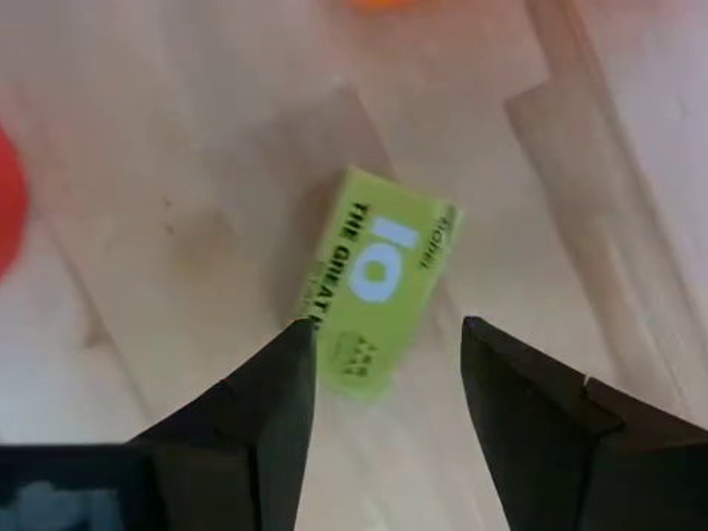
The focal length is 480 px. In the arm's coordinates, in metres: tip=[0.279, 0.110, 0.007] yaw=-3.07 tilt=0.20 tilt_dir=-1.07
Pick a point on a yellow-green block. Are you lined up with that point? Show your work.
Yellow-green block: pixel (378, 301)
Spot straight below the gripper: (399, 330)
Offset right in the picture ≈ -0.005 m
Offset up in the picture ≈ 0.007 m
Picture right, in the arm's axes = (cos(yaw), sin(yaw)) = (cos(-3.07), sin(-3.07)) = (-0.997, -0.072)
Picture up, in the arm's axes = (-sin(yaw), cos(yaw)) = (0.072, -0.997)
Move = offset right × picture right + offset up × picture up = -0.005 × (-0.997, -0.072) + 0.007 × (0.072, -0.997) = (0.005, -0.007) m
New position = tip + move = (0.279, 0.110) + (0.005, -0.007) = (0.284, 0.103) m
Distance to move = √(0.005² + (-0.007)²) = 0.009 m
Lined up (within 0.02 m)? 0.009 < 0.02, so yes
